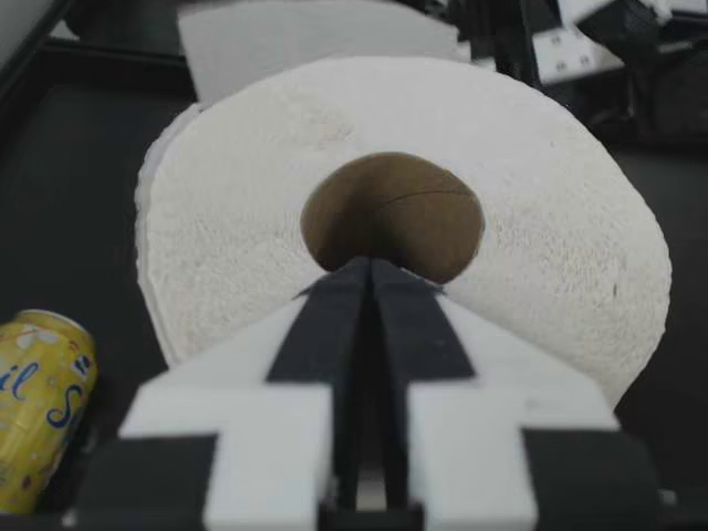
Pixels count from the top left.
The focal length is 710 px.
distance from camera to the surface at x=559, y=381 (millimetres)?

71

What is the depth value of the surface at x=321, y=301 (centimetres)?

9.4

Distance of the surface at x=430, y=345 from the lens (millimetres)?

80

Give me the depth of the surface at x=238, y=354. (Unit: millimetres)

77

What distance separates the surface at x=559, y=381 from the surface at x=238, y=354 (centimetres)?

3.4

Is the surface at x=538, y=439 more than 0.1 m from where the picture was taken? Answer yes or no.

No.

